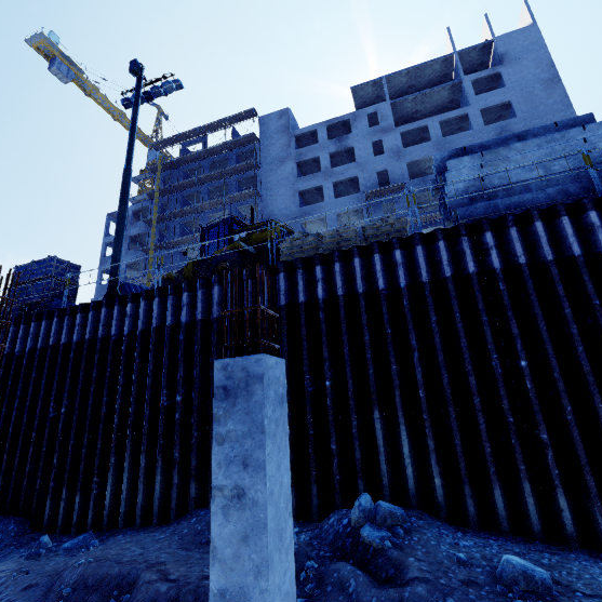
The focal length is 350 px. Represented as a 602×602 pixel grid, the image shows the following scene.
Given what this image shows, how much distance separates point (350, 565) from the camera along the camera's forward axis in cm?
502

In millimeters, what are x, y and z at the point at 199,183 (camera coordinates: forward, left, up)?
(43680, 12849, 15026)

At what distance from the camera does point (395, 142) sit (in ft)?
119

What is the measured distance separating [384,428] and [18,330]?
1253 centimetres

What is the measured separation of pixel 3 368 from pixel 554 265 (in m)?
16.0

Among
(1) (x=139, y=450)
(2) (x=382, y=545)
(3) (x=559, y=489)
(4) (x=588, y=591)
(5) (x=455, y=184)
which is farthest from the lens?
(1) (x=139, y=450)

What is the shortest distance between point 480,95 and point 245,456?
42.6m

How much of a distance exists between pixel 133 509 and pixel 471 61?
49.3 metres

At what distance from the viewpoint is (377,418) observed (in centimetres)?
736

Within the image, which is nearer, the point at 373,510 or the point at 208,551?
the point at 373,510

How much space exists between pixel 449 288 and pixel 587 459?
3831mm

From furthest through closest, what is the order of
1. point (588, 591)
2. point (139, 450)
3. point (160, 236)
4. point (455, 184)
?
1. point (160, 236)
2. point (139, 450)
3. point (455, 184)
4. point (588, 591)

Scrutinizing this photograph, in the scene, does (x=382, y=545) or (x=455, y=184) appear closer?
(x=382, y=545)

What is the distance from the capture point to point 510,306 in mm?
7003

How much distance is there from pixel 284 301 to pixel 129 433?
540cm

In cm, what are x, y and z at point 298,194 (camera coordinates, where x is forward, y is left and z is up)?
(3881, 23, 1224)

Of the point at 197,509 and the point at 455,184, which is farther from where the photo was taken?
the point at 455,184

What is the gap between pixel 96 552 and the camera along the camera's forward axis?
7.23m

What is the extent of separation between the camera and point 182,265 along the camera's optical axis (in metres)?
43.7

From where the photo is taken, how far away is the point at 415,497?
6766 mm

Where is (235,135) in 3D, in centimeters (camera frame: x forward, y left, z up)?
(4526, 873, 2203)

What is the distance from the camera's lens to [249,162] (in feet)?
133

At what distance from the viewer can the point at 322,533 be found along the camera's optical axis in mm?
6433
